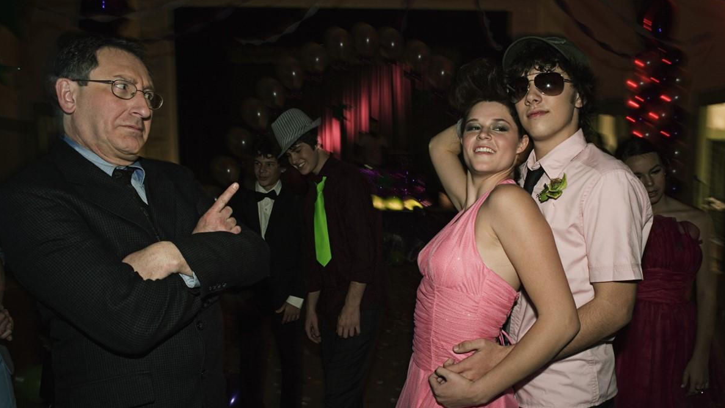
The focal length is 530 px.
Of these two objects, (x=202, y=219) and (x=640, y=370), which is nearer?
(x=202, y=219)

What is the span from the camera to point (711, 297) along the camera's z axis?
8.40 ft

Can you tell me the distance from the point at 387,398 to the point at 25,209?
9.65 feet

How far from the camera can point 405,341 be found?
5018 millimetres

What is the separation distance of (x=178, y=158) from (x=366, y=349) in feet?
20.6

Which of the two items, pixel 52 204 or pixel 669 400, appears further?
pixel 669 400

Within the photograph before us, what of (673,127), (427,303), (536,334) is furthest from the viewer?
(673,127)

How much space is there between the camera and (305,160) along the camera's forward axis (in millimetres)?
3196

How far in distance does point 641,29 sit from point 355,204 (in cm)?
253

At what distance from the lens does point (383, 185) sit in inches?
336

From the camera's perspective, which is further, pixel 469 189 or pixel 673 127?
pixel 673 127

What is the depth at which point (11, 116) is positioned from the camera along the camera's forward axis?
7443 millimetres

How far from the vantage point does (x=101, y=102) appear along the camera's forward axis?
1.62 metres

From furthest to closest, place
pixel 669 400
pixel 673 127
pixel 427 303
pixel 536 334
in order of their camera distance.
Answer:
pixel 673 127, pixel 669 400, pixel 427 303, pixel 536 334

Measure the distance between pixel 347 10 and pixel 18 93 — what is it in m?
4.91

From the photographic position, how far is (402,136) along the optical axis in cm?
1213

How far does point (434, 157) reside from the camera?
6.86 feet

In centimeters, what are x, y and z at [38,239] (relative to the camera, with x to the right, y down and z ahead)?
(-85, 9, 140)

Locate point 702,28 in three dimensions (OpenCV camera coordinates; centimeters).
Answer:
(502, -259, 780)

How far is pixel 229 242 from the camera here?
1595 mm

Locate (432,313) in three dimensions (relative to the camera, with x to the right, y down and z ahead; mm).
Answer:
(208, 326, 1585)

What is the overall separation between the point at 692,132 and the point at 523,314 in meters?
8.27

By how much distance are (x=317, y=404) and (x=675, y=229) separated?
99.8 inches
